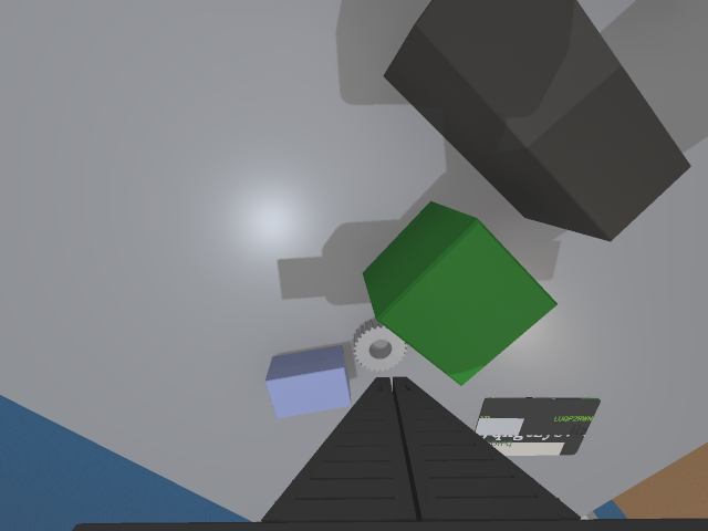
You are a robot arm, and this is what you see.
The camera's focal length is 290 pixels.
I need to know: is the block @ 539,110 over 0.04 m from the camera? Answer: yes
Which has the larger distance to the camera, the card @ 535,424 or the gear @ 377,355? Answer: It's the card.
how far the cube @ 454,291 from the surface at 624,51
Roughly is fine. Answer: They're about 0.14 m apart.
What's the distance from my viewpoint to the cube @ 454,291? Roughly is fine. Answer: Maybe 0.11 m.
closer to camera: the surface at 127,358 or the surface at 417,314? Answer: The nearer one is the surface at 417,314.
